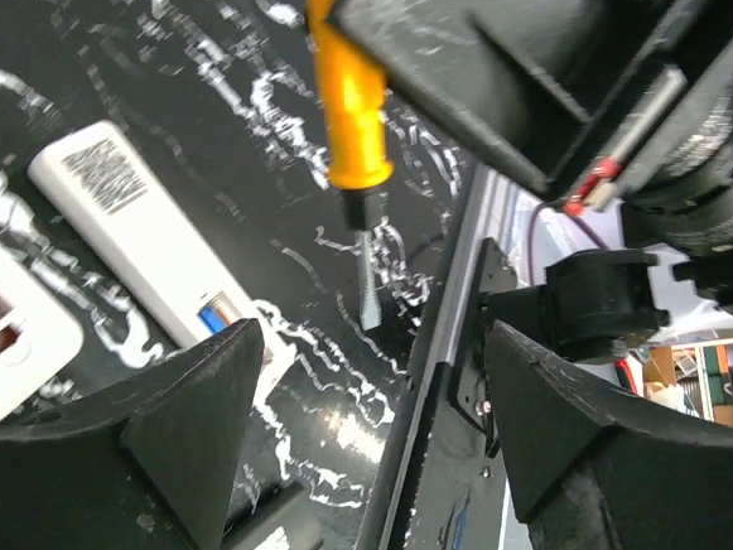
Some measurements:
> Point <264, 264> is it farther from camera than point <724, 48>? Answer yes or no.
yes
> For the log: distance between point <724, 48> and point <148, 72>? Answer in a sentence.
The Euclidean distance from point <724, 48> to point <148, 72> measures 26cm.
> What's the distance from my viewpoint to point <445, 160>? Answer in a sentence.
In camera coordinates, point <445, 160> has a depth of 50cm.
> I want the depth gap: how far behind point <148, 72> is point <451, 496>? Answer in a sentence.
Along the optical axis, point <451, 496> lies beyond point <148, 72> by 11cm.
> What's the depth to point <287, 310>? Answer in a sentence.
The distance from the camera to point <287, 310> comes out to 30cm.
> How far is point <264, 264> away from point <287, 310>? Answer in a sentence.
Point <264, 264> and point <287, 310> sit about 3cm from each other.
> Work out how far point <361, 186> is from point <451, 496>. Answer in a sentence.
Point <451, 496> lies at a distance from point <361, 186> of about 31cm.
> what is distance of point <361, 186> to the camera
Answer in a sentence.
Measured from the camera, point <361, 186> is 14cm away.
